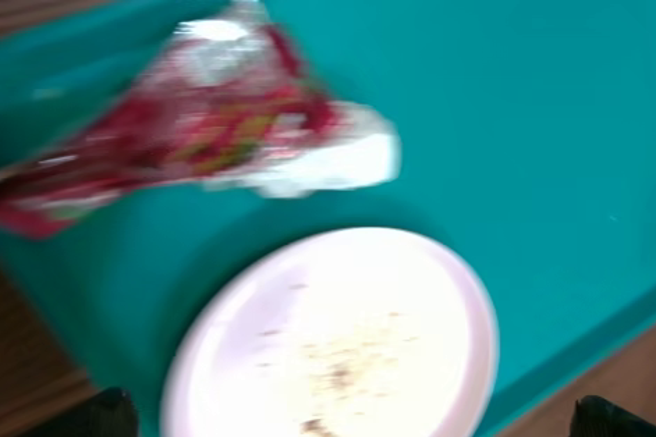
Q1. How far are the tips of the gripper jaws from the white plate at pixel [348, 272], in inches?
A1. 5.5 inches.

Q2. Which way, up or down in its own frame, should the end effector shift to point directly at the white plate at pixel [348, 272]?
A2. Down.

